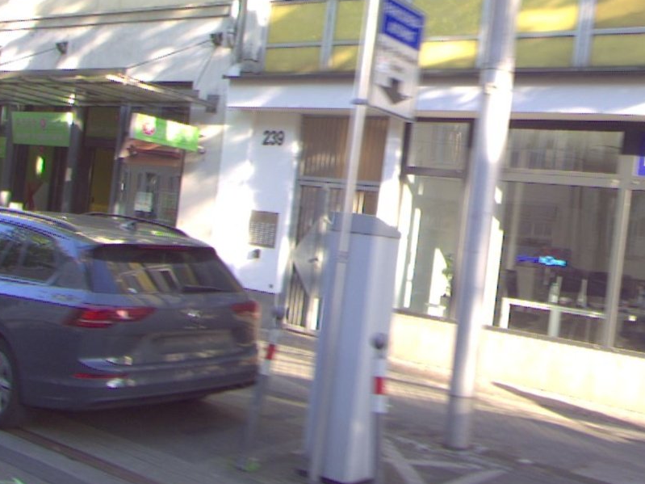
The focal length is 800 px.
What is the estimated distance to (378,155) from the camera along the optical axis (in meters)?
13.1

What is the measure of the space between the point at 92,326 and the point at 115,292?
0.85ft

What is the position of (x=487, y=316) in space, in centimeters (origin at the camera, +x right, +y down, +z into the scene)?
(130, 57, 617)

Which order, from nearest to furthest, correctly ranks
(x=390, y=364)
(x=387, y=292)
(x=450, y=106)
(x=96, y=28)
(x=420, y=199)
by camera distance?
1. (x=390, y=364)
2. (x=387, y=292)
3. (x=450, y=106)
4. (x=420, y=199)
5. (x=96, y=28)

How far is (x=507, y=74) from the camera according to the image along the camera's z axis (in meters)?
6.05

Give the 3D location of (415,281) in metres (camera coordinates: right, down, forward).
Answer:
(1.30, 0.53, 10.98)

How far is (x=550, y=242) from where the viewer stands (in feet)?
45.4

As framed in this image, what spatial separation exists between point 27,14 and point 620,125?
12426 mm

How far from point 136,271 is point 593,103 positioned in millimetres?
5081

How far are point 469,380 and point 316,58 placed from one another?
658 cm

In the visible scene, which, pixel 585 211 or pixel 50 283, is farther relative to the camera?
pixel 585 211

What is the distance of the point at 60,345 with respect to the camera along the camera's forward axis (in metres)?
5.62

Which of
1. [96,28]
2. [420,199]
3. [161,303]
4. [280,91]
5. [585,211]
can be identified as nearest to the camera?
[161,303]

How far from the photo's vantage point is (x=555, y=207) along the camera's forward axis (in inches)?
546

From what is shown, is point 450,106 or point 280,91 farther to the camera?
point 280,91

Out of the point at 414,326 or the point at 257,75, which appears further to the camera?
the point at 257,75

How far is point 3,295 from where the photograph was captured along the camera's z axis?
6081mm

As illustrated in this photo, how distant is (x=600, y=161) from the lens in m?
11.9

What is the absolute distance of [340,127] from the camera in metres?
12.4

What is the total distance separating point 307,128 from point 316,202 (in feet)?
3.92

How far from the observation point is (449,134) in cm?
1123

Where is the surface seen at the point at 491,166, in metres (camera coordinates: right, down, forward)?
(1.31, -0.57, 6.10)

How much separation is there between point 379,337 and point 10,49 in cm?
1420
